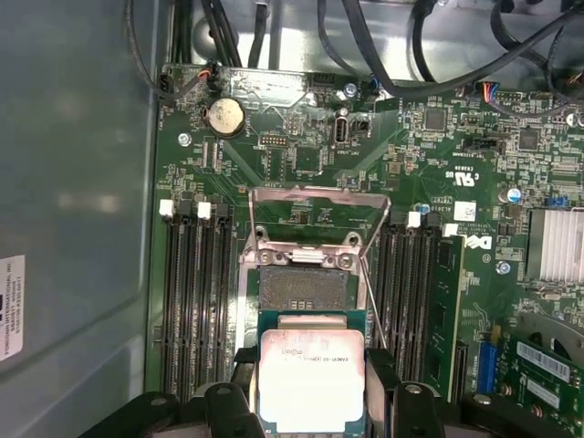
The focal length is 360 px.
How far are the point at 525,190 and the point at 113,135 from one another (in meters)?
0.232

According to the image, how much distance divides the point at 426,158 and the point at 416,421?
0.533 feet

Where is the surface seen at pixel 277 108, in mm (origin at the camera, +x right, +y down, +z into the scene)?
(-8, -68, 213)

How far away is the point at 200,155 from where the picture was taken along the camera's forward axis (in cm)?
21.2

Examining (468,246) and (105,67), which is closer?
(105,67)

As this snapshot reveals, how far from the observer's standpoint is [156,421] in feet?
0.300

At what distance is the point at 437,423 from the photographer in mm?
89

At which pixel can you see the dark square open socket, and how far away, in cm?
(301, 287), 20.9 cm

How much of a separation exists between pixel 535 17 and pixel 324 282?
21.6 cm

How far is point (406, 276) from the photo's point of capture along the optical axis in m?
0.215

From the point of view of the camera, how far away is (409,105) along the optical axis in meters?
0.215

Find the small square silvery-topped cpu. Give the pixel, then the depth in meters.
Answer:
(313, 369), 0.142 meters

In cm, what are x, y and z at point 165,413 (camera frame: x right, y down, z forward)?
(-3.3, 5.0, 9.5)

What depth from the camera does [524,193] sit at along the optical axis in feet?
0.717

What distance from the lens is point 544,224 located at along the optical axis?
207mm

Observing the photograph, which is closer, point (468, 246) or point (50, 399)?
point (50, 399)

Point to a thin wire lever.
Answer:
(371, 297)

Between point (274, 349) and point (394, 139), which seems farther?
point (394, 139)

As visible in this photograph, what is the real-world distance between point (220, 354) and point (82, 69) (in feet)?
0.535

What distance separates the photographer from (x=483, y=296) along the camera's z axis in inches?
8.67
